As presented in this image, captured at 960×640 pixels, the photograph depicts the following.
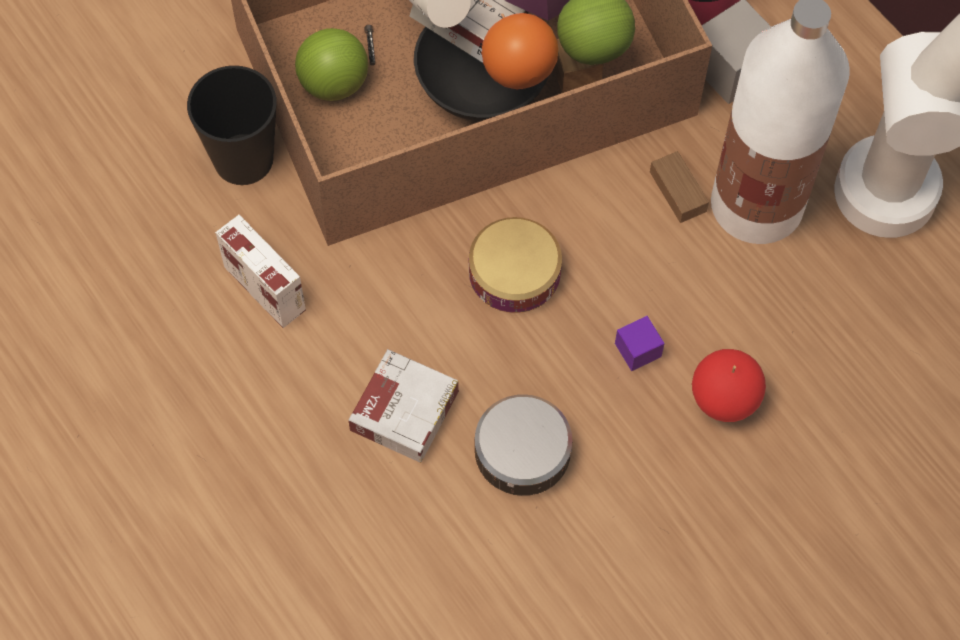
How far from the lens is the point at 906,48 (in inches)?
63.12

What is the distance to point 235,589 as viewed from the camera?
1608mm

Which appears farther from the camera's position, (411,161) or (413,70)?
(413,70)

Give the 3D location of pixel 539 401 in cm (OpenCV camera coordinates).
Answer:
(5.2, 7.1, 164.7)

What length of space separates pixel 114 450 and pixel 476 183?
0.413 metres

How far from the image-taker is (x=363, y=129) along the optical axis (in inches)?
70.92

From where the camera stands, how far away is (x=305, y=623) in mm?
1595

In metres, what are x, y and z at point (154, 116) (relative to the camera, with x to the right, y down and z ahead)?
(-0.313, -0.196, 1.810)

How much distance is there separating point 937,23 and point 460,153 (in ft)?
4.816

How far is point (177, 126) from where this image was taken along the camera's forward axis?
1805mm

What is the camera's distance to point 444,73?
1.821 meters

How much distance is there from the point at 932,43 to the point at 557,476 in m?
0.485

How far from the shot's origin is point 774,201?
168.1cm

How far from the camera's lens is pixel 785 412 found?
1681 mm

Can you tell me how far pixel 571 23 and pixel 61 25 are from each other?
20.32 inches

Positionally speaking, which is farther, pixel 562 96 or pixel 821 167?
pixel 821 167

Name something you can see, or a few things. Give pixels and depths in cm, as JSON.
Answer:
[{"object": "bottle", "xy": [779, 125], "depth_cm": 156.7}, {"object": "cup", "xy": [233, 116], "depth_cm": 177.3}]
